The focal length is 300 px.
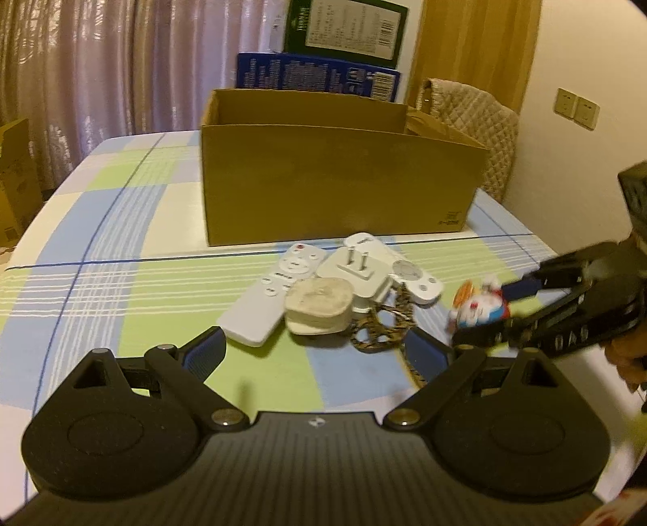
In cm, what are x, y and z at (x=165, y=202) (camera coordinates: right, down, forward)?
(-20.0, -7.3, 36.3)

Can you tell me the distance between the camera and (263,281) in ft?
0.83

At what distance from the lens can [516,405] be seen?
0.05 m

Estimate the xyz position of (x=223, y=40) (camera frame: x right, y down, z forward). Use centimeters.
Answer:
(-42.7, -99.2, 107.8)

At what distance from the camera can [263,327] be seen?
0.21 m

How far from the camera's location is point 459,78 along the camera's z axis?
0.69m

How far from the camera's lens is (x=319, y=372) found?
0.21m

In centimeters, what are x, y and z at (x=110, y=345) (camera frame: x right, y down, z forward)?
(-16.4, 7.0, 19.2)

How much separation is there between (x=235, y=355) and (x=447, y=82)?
0.81 metres

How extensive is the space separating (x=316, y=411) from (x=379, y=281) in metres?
0.12

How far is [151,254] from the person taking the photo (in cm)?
28.4

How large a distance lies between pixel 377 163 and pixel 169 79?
132.4 cm

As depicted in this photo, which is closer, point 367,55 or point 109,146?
point 367,55

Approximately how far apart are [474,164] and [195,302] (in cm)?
34.6

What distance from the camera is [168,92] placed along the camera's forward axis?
1.14 meters

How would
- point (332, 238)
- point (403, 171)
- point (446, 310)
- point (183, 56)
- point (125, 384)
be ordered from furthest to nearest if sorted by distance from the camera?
point (183, 56) > point (332, 238) > point (403, 171) > point (446, 310) > point (125, 384)

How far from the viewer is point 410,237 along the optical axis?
37.0 centimetres

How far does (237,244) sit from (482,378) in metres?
0.28

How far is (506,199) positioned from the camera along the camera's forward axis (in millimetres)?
949

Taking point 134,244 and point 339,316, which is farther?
point 134,244

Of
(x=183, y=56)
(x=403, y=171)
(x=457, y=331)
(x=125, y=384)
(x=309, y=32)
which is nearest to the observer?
(x=125, y=384)

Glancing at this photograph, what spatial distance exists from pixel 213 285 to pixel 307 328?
0.342 ft

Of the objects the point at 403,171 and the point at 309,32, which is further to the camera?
the point at 309,32
